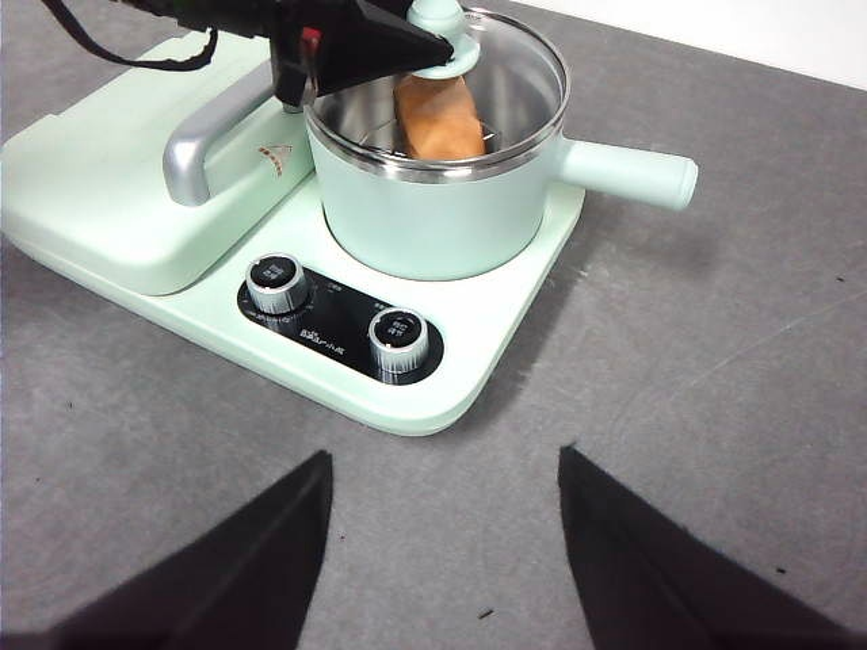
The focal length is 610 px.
- Looking at this photo, what's the depth of the orange-brown wrinkled potato located at (438, 119) in centimetres? A rough figure will do.
- 36 centimetres
- Where do I need to move, side to side and up and down, to be pointing at the orange-brown wrinkled potato located at (438, 119) in centimetres? A rough figure will do.
- left by 0 centimetres / up by 5 centimetres
